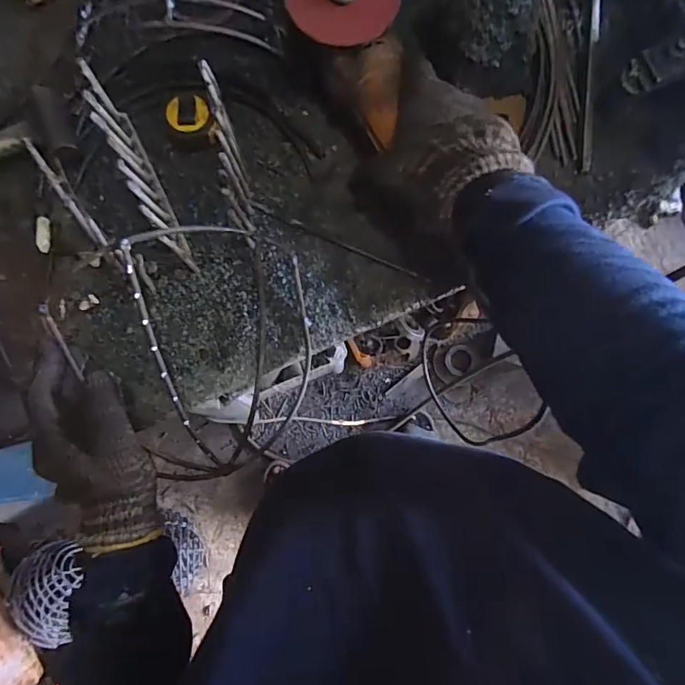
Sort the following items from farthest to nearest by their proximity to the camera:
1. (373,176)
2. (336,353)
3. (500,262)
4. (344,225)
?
(336,353)
(344,225)
(373,176)
(500,262)

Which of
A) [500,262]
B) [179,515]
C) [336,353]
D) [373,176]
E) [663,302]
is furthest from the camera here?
[179,515]

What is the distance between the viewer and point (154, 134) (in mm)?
499

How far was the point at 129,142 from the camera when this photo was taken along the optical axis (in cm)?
43.0

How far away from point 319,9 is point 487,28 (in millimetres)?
149

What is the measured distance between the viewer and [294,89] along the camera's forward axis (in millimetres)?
522

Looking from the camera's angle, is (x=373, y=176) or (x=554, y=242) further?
(x=373, y=176)

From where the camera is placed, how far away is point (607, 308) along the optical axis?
0.986ft

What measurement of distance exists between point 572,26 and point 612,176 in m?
0.175

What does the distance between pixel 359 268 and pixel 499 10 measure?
0.804 feet

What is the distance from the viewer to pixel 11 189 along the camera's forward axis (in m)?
0.473

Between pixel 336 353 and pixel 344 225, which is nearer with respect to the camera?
pixel 344 225

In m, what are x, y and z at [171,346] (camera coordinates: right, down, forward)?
(-0.167, 0.006, 0.450)

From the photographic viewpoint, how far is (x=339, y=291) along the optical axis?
47.2 centimetres

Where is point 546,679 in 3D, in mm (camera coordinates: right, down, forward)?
(72, 119, 159)

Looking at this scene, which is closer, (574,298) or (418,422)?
(574,298)

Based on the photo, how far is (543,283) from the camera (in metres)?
0.334

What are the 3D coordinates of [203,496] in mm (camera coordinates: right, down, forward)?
(-395, 441, 1279)

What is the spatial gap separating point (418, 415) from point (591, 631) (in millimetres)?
1144

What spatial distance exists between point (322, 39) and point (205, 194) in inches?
7.05

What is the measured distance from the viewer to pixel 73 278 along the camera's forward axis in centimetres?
46.4

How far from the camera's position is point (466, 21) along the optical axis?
1.469 ft

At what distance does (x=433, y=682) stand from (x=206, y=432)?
1.297m
